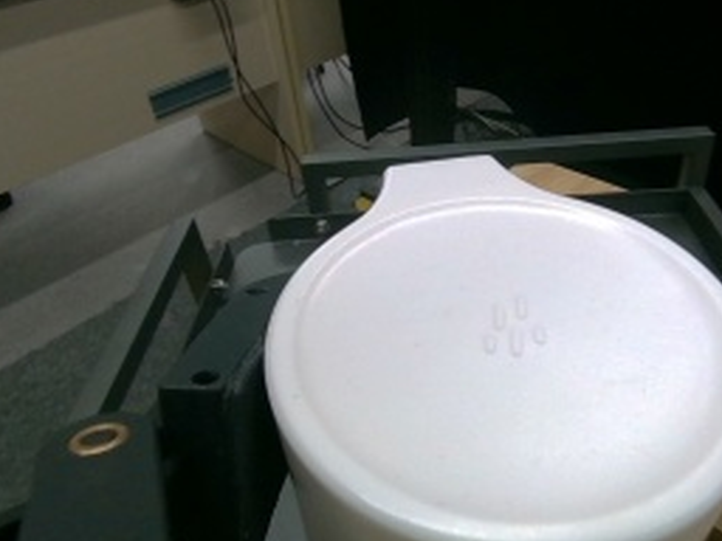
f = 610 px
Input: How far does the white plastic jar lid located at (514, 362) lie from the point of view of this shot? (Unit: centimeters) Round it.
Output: Close to 7 centimeters.
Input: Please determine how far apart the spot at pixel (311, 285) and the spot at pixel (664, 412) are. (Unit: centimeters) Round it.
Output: I get 5 centimeters.
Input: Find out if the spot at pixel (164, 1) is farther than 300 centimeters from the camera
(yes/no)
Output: no
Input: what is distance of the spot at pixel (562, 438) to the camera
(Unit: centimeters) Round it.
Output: I'd estimate 6 centimeters.
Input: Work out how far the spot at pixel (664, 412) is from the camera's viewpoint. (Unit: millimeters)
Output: Roughly 63 millimeters.
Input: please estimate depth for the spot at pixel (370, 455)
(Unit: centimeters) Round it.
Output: It's roughly 6 centimeters from the lens.
